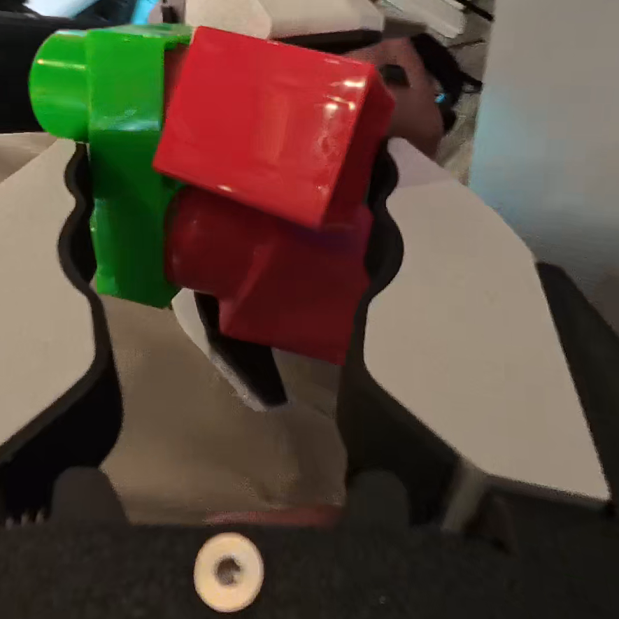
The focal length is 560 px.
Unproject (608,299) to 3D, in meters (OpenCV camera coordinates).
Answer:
(0.096, -0.008, 0.205)

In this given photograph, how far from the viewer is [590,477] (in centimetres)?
7.1

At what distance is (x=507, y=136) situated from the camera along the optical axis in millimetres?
355

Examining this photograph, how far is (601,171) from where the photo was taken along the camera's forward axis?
0.796 ft

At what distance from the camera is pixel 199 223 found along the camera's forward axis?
11.8 cm

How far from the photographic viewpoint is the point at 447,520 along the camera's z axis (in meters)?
0.076

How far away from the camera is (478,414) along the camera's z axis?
7.4 cm

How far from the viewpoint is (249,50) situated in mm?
97

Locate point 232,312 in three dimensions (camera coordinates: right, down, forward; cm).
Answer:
(-1.9, -0.1, 13.1)

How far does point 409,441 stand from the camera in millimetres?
74

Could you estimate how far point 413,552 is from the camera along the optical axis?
2.30 inches

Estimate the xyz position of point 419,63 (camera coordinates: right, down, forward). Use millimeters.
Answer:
(46, -107, 232)
